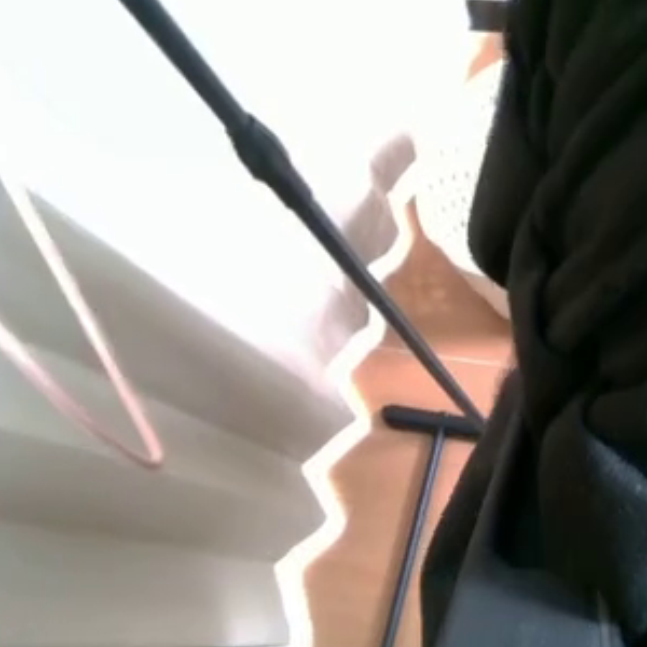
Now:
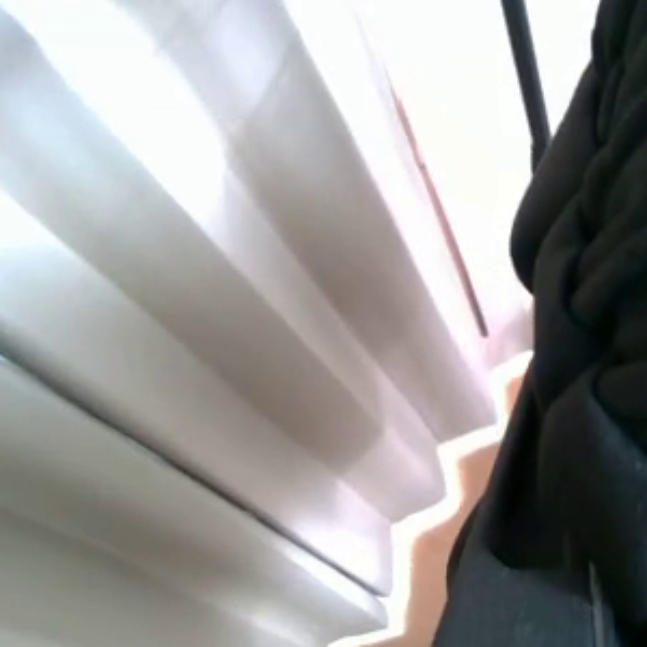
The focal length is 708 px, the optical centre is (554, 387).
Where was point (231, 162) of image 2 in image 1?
out of view
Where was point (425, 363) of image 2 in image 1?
[239, 390]
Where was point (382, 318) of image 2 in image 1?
[162, 362]
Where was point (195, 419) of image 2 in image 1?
out of view
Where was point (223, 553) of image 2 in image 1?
out of view
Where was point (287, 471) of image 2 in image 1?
[110, 573]
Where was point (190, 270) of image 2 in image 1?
out of view
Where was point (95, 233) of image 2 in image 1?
out of view
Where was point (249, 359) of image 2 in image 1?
out of view
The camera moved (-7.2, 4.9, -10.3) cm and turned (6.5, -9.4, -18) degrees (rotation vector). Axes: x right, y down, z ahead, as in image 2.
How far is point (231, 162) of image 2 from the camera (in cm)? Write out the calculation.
Match in image 1: out of view, so can't triangulate
Depth by eye ~ 76.7 cm
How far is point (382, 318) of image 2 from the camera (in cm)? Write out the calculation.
Match in image 1: (162, 362)
Lens distortion: small
Without the rotation = (162, 362) rotated by (-6.5, 9.4, 18) degrees = (315, 346)
Parallax in x = 315 - 382 = -67 px
Pixels from centre = 315 - 554 = -239 px
Depth = (focal length * move right - pixels from centre * move ahead) / parallax = (708 * (-7.2) - (-239) * (-10.3)) / (-67) = (-5097.6 - 2461.7) / (-67) = -7559.3 / (-67) = 112.8 cm
